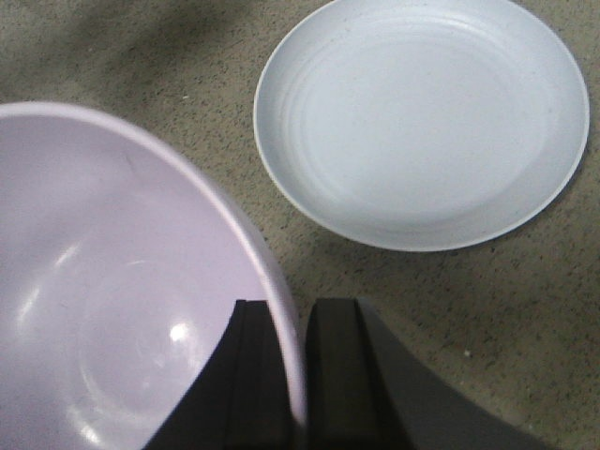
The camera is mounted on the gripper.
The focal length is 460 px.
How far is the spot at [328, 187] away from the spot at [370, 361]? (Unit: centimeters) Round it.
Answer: ~25 cm.
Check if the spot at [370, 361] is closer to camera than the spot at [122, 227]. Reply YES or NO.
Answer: YES.
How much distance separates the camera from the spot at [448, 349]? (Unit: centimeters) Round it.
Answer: ~29 cm.
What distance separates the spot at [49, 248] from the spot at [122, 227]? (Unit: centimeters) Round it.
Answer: ~3 cm.
